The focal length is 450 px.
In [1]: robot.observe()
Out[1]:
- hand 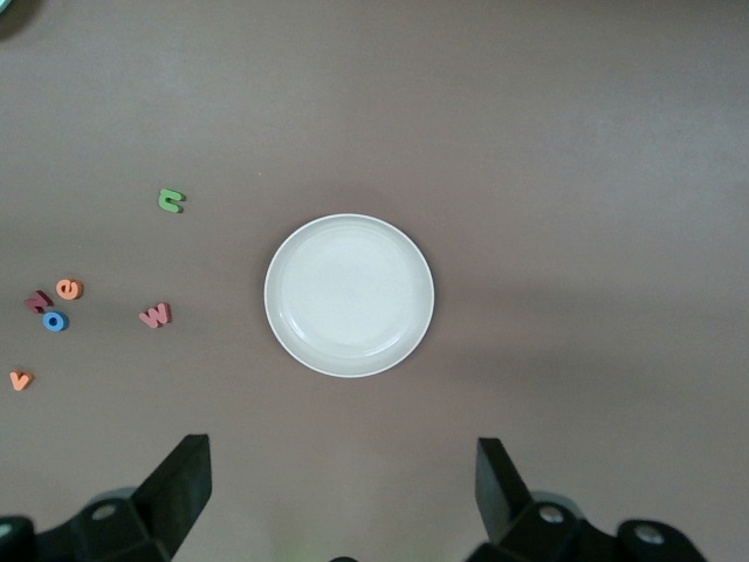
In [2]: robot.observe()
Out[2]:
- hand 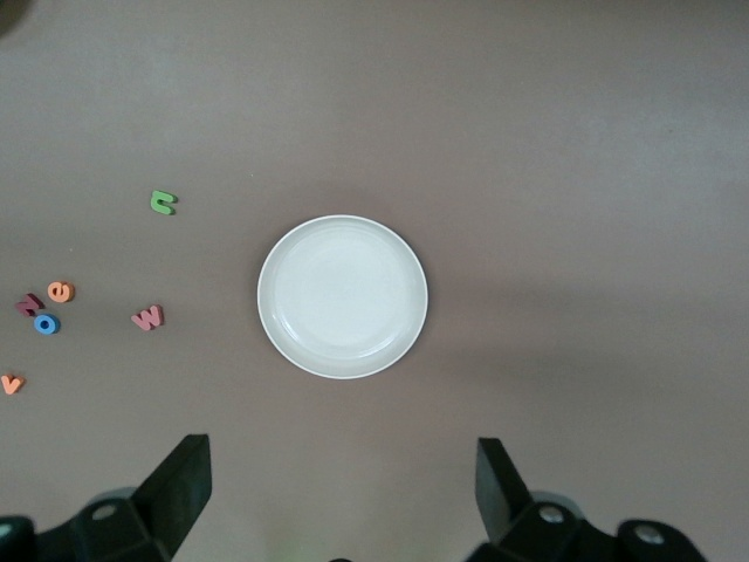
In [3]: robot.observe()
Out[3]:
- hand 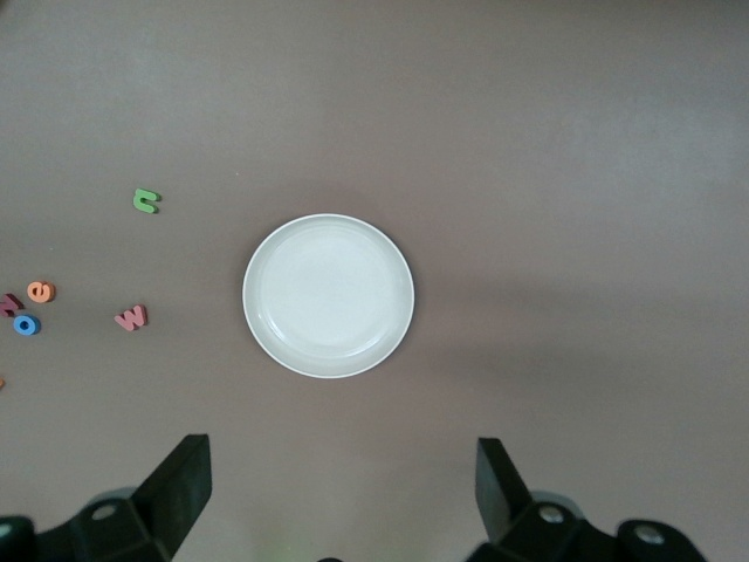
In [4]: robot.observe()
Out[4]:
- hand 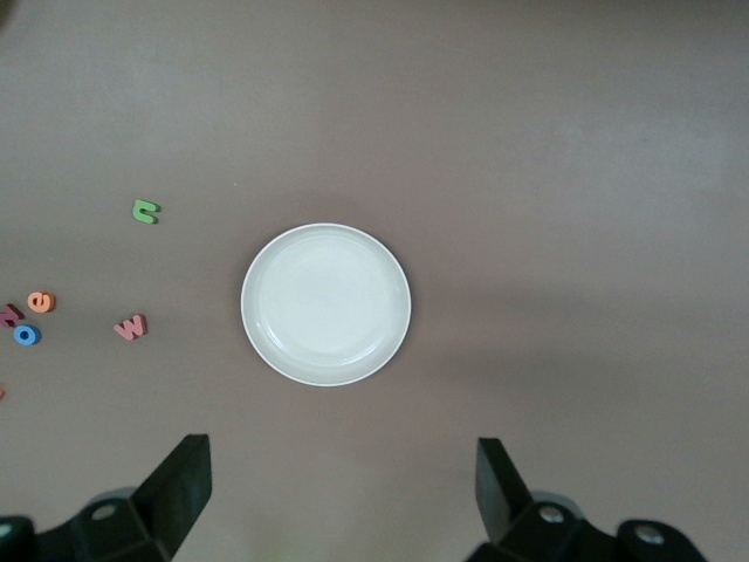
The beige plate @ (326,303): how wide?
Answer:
Around 0.200 meters.
